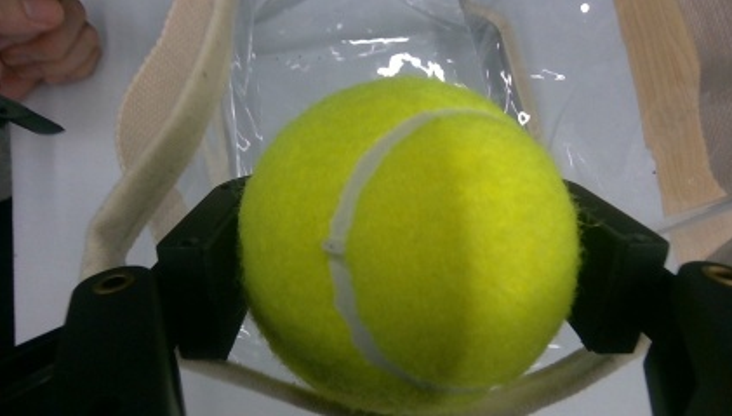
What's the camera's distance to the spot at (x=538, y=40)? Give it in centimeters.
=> 31.1 centimeters
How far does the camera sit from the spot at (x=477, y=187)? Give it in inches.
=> 2.4 inches
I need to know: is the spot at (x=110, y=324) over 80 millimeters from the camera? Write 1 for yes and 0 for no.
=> 0
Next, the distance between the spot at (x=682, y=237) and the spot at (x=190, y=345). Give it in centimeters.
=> 37.0 centimeters
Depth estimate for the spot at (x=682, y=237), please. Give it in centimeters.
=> 30.3 centimeters
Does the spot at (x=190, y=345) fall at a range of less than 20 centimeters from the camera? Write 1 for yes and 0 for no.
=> 1
